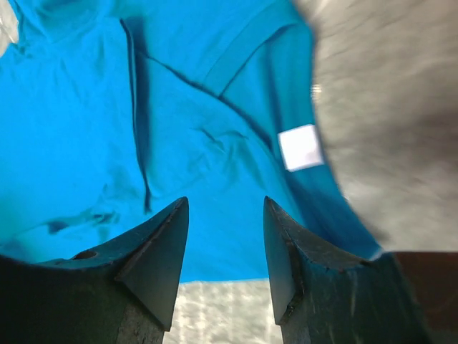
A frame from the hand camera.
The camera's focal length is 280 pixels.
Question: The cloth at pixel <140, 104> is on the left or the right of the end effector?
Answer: left

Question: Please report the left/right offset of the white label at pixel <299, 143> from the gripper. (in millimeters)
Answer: right by 47

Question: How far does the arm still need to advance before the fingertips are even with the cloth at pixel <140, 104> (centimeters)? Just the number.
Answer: 11.9

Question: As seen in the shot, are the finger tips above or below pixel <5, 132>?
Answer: below

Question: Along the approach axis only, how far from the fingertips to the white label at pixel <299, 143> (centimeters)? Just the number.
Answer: 5.1

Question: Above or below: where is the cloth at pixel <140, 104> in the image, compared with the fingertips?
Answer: above

